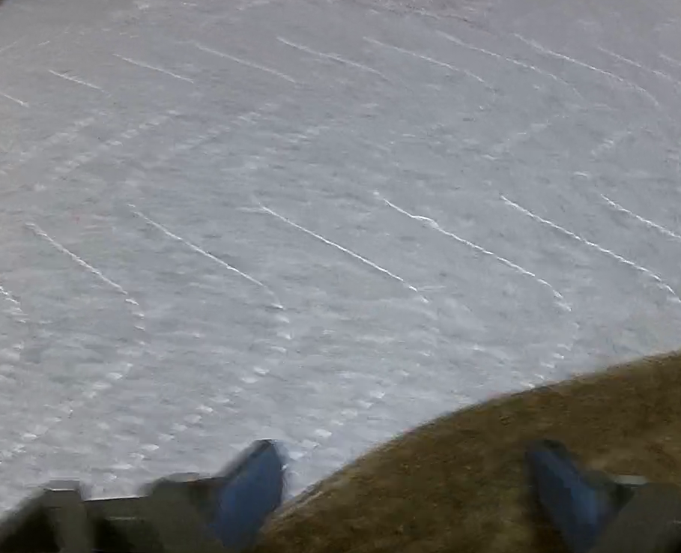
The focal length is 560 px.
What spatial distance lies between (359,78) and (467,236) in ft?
0.401

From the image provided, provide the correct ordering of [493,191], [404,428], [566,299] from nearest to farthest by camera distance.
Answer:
[404,428] → [566,299] → [493,191]

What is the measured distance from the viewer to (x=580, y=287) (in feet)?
0.676

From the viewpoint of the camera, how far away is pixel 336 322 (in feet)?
0.650

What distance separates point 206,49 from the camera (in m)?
0.316

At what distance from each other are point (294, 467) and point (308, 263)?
0.080 metres

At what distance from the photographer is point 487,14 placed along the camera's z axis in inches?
13.61

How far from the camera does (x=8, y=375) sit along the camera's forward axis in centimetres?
18.6

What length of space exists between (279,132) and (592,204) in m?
0.150

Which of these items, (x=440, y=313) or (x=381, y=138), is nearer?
(x=440, y=313)

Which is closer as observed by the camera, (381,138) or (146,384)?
(146,384)

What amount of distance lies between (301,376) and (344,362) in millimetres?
15

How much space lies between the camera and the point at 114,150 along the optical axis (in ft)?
0.857

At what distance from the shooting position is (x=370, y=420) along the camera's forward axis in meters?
0.176

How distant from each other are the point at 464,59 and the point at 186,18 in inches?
7.41

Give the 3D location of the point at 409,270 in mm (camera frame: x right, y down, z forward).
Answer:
(26, -2, 212)

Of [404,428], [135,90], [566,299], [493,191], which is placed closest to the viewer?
[404,428]

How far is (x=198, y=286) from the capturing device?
20.9 centimetres

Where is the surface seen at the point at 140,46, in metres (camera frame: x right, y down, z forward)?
(-0.131, -0.148, 0.325)

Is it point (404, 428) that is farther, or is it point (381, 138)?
point (381, 138)

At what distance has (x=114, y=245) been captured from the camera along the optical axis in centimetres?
22.3

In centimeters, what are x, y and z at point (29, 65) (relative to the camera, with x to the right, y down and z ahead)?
(-21.7, -14.7, 32.6)

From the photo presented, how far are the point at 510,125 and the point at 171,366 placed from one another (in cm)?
19.6
